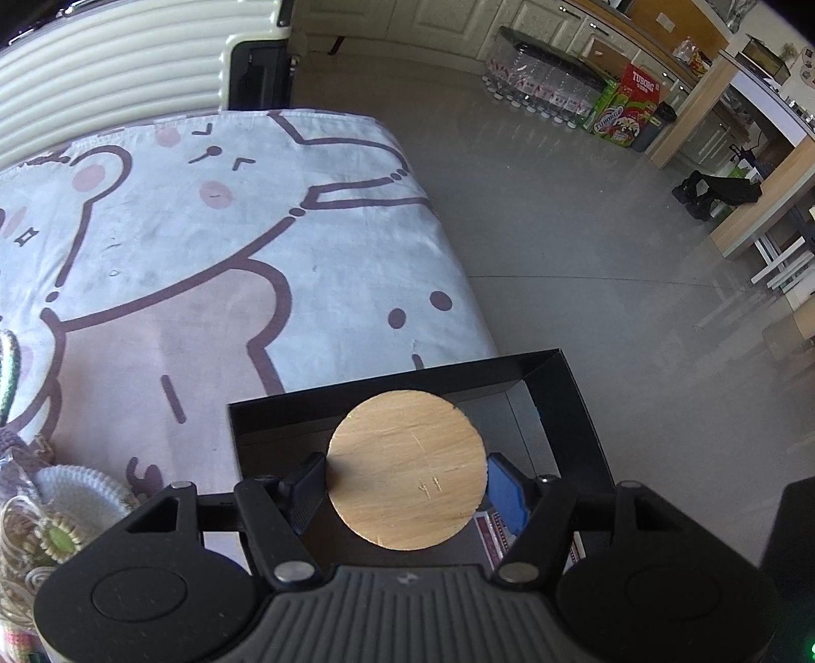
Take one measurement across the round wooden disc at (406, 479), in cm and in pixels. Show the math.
True span ~ 6.2 cm
Endpoints: (406, 390), (406, 550)
Span in pixels = 550 - 390 = 160 px
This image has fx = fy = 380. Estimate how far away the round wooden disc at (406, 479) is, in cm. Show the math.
Depth = focal length * true span / span in pixels = 380 * 6.2 / 160 = 14.7 cm
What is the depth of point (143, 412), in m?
0.20
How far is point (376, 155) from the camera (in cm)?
36.6
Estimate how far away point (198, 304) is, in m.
0.24
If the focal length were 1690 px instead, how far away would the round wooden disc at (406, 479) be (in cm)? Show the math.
Depth = focal length * true span / span in pixels = 1690 * 6.2 / 160 = 65.5 cm
